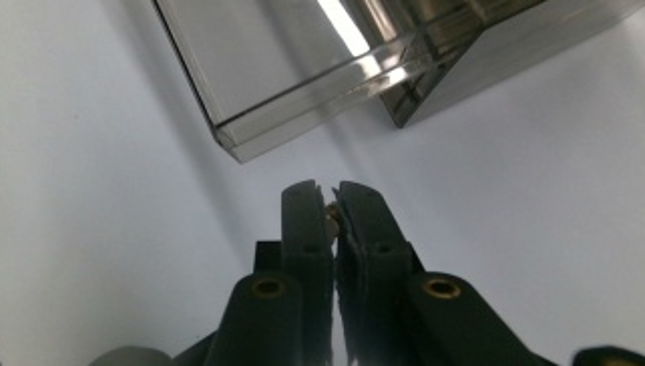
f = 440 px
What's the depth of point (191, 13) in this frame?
about 9.1 in
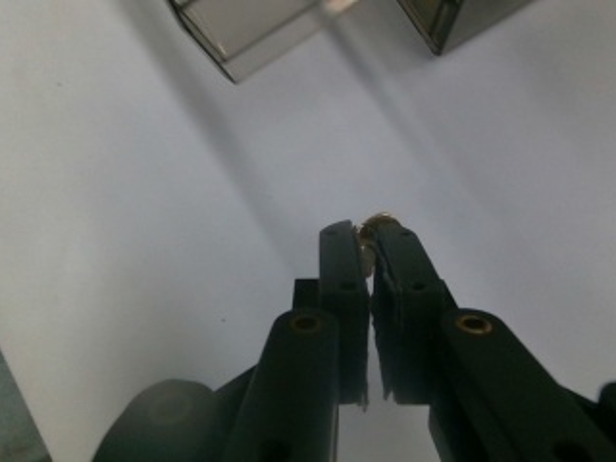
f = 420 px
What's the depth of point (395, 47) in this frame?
about 6.9 in
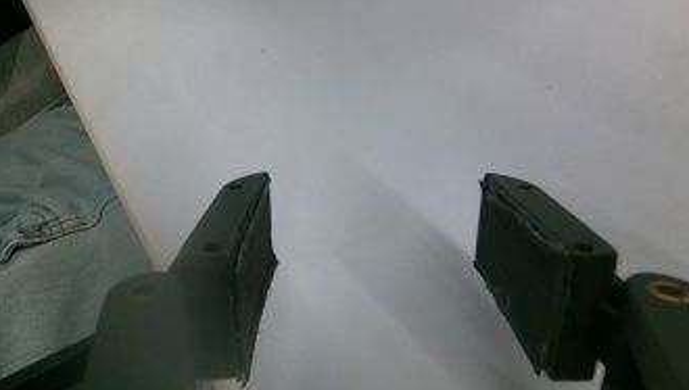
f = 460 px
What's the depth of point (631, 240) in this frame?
about 4.7 in
